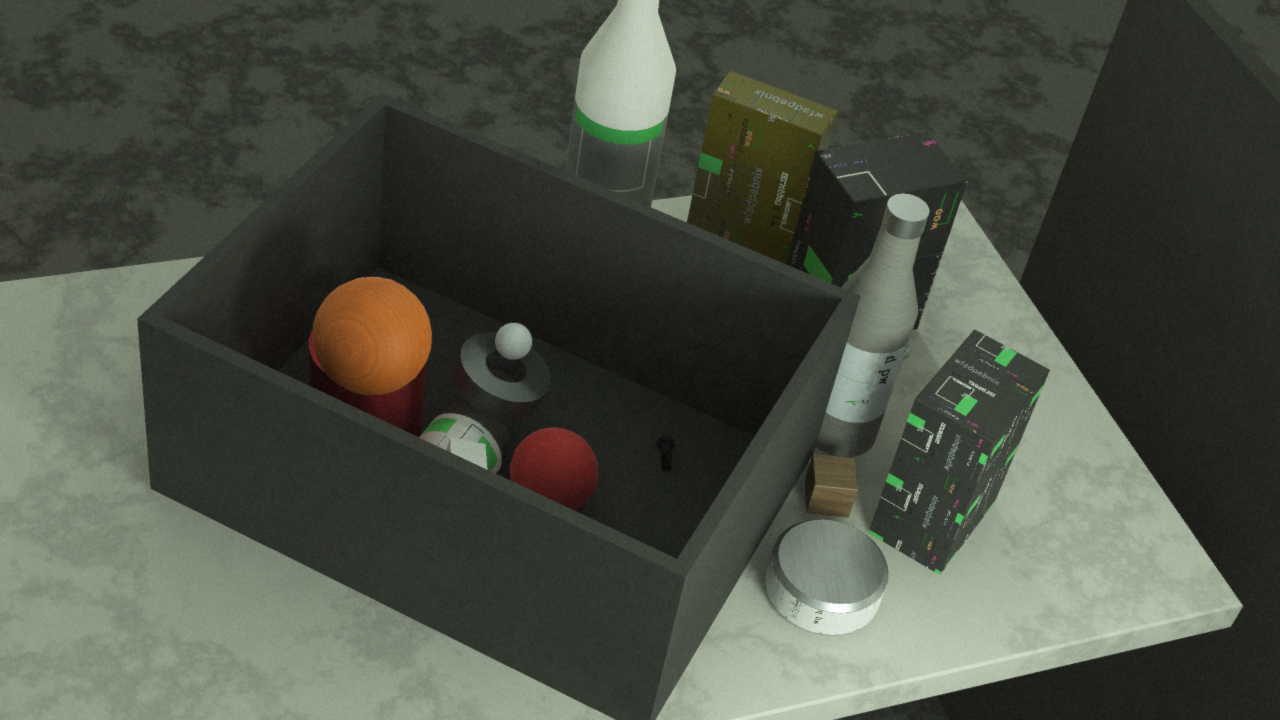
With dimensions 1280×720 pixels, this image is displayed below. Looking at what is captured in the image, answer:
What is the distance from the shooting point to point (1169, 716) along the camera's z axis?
1.763m

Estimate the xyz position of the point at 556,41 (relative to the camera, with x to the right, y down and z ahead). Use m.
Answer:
(-0.141, -0.536, 3.075)

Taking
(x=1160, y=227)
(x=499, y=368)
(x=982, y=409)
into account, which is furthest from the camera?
(x=1160, y=227)

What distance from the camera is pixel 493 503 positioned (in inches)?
45.00

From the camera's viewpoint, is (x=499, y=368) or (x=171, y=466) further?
(x=499, y=368)

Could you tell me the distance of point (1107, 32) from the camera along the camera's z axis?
3.329m

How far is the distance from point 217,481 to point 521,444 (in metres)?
0.215

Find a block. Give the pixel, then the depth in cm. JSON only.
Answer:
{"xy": [830, 485], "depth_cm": 136.0}

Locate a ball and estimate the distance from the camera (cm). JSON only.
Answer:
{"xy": [513, 341], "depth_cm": 133.1}

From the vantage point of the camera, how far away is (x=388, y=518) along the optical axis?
1203 mm

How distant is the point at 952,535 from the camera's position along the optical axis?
4.345 feet

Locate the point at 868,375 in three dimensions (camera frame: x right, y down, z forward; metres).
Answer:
(0.171, 0.012, 1.364)

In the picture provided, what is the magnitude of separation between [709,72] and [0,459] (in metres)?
1.933

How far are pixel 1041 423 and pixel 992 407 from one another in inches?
8.84

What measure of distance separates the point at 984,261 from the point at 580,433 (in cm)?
43.8

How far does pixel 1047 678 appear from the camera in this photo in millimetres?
1968

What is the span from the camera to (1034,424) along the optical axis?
148.3 cm

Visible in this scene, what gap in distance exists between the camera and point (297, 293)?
4.530 feet

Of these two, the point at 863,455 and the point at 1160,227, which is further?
the point at 1160,227
